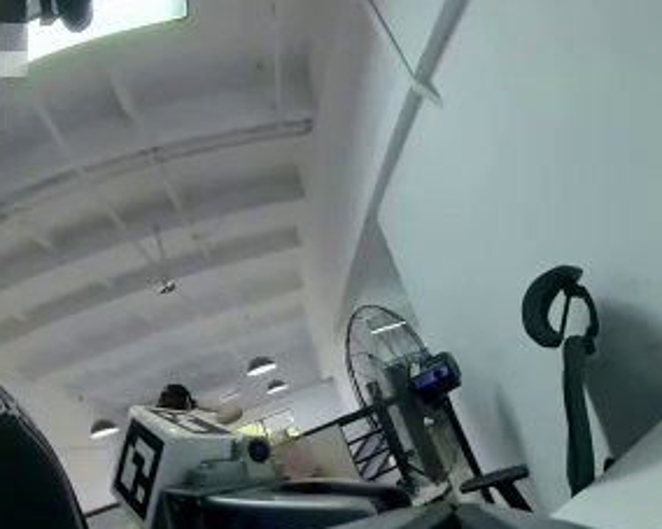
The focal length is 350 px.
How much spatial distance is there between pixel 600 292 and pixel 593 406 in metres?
0.372

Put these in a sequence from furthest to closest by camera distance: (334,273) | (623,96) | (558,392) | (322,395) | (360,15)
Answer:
(322,395), (334,273), (360,15), (558,392), (623,96)

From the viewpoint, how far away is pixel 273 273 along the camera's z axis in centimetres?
506.0

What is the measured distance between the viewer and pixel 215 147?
290.2 cm

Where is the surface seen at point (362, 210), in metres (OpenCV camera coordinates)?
(0.189, -0.339, 2.266)

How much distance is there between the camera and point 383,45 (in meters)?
1.512

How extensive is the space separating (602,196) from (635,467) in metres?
0.610

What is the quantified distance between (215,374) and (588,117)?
567.7 centimetres

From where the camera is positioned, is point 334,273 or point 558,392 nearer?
point 558,392

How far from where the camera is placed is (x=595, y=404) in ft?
2.492

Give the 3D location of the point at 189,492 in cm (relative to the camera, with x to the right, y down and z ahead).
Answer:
(-9.0, 12.5, 18.6)

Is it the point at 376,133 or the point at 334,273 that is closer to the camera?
the point at 376,133

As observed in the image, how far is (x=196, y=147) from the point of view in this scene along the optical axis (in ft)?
9.363

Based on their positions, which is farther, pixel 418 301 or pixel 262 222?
pixel 262 222

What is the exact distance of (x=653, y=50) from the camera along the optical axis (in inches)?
18.14

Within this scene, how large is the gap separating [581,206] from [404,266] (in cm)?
128.5

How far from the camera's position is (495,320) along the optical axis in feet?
3.959

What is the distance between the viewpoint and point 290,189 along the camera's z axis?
4.003 meters

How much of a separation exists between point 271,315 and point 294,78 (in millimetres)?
3423

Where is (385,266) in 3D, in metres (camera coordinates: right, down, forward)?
(0.449, 0.015, 2.973)

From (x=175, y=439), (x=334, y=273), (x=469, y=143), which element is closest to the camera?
(x=175, y=439)

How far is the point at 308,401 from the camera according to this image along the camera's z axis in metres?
4.932

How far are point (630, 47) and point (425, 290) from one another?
141.9cm
